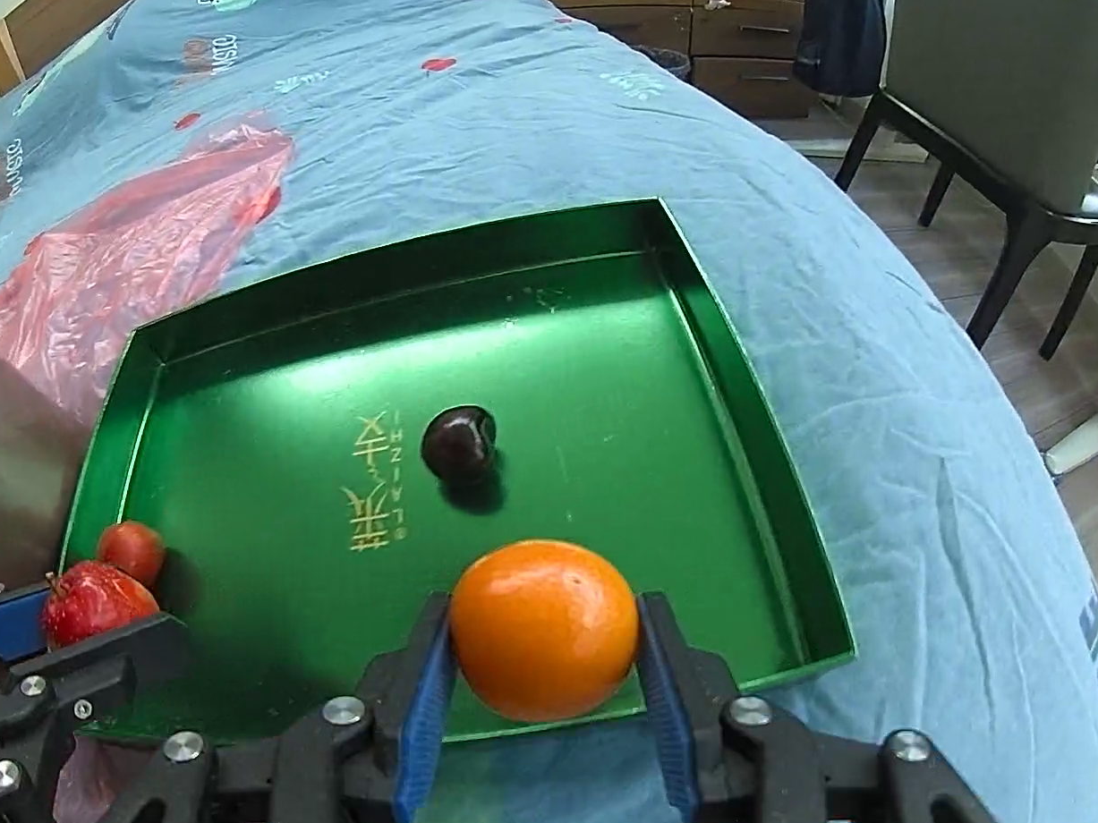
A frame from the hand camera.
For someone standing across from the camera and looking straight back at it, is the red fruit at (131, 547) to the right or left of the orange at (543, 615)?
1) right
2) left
1) right
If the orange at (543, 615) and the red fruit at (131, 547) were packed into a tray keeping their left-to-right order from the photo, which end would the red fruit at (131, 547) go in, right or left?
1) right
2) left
2) left
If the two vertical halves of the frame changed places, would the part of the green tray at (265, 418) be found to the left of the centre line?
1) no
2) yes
1) no
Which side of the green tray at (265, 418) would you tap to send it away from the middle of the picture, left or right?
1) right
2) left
1) right
